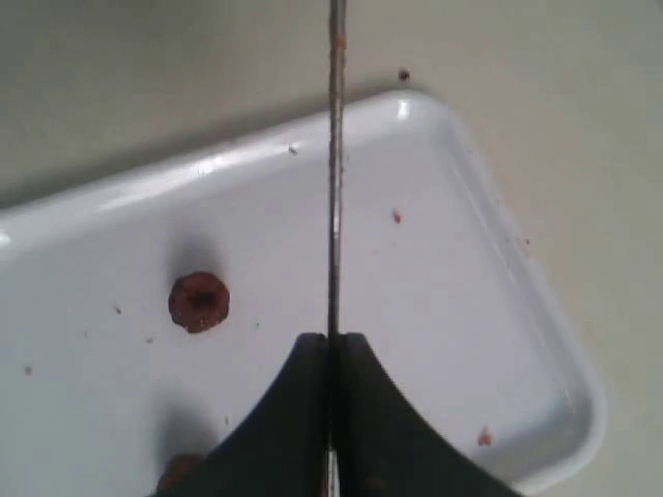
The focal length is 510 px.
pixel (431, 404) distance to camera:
0.226 metres
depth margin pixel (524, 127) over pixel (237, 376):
0.050 metres
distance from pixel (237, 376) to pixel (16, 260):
0.122 metres
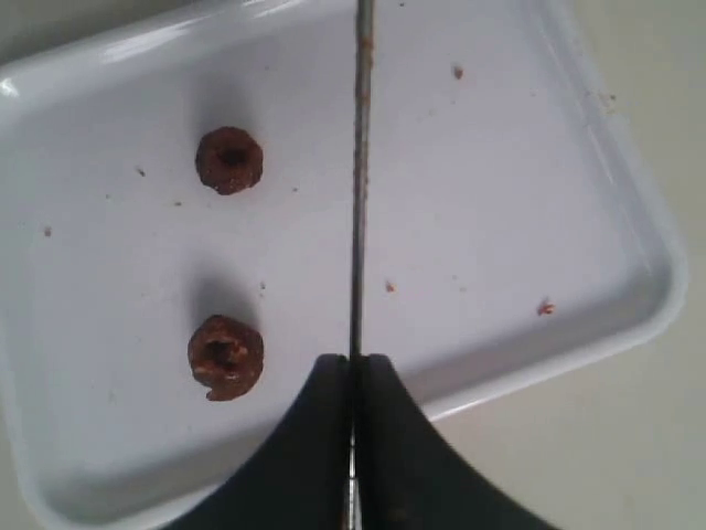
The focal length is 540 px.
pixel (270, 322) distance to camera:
0.214 metres
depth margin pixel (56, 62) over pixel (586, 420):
0.033 metres
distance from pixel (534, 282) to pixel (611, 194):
0.048 metres
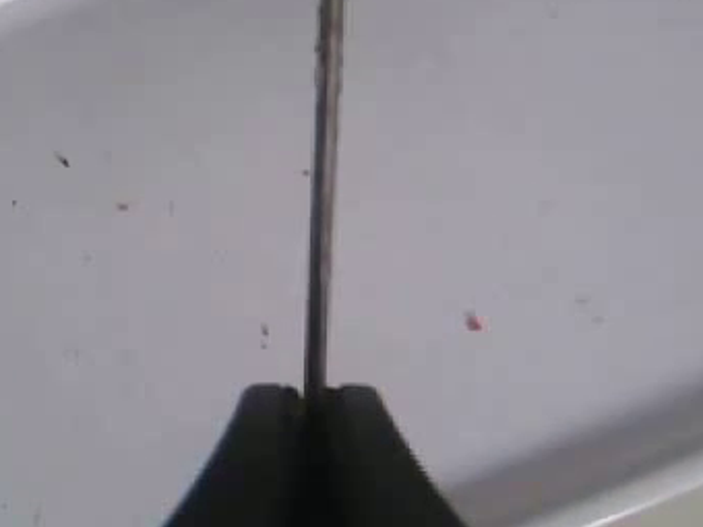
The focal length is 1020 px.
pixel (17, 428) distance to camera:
0.252 metres
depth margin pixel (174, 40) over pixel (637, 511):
0.037 metres
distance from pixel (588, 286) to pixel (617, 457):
0.040 metres
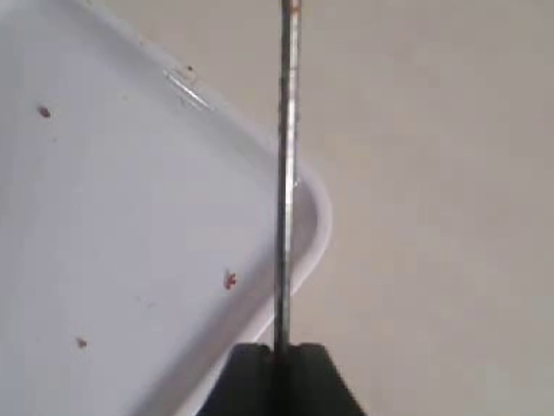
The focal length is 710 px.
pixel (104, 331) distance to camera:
0.273 metres
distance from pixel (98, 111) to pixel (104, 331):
0.092 metres
